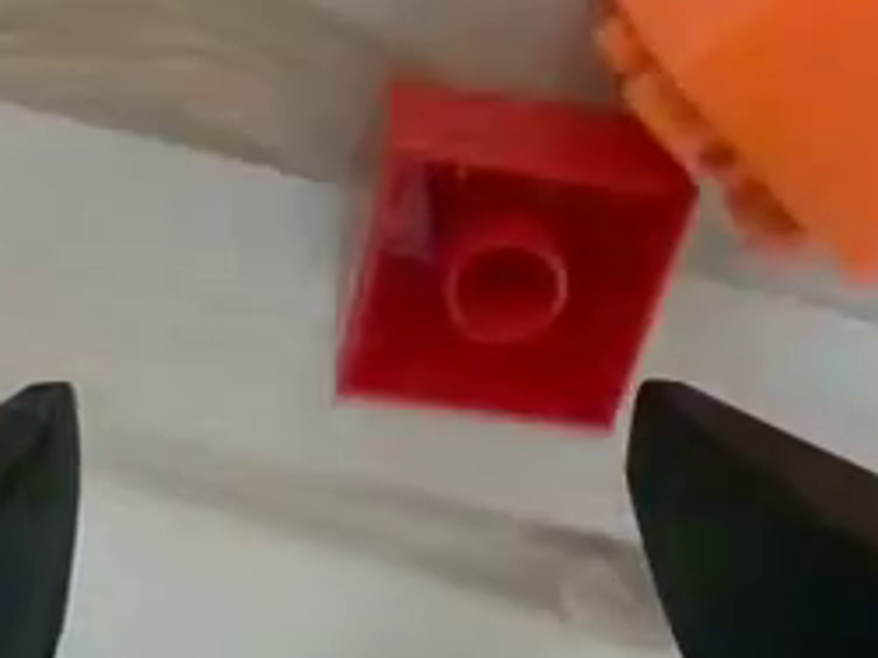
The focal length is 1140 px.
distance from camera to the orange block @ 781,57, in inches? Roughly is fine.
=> From where the picture was taken, the orange block @ 781,57 is about 4 inches away.
